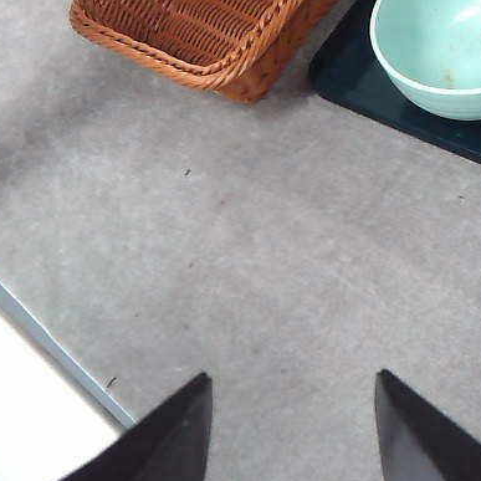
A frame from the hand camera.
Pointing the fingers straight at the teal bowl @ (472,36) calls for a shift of 4.7 inches right and 2.9 inches up.
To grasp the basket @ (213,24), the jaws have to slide left.
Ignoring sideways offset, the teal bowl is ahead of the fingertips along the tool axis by 11.4 inches.
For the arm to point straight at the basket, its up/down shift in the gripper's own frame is 3.2 inches up.
